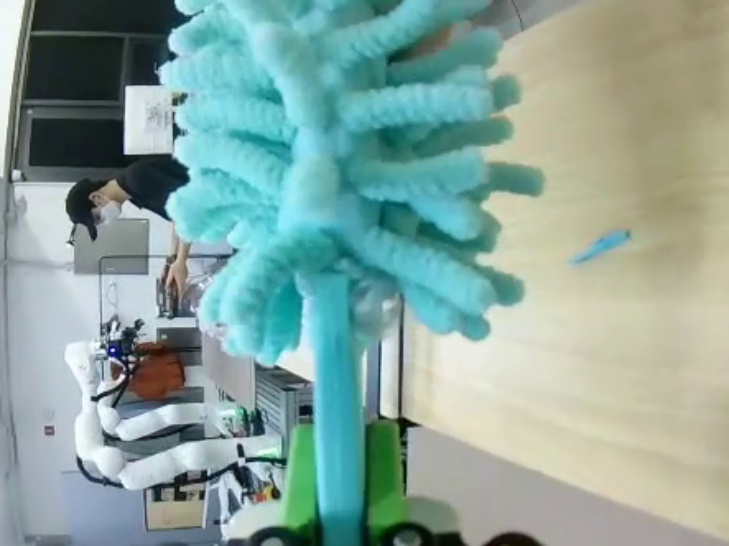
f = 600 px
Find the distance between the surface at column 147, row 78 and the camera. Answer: 6.307 m
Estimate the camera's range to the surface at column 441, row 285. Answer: 0.111 m
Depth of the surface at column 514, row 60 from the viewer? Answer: 0.263 m
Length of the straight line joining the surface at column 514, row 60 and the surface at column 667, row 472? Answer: 0.191 m
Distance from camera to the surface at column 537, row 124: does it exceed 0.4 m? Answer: nope
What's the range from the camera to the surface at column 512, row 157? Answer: 0.267 m
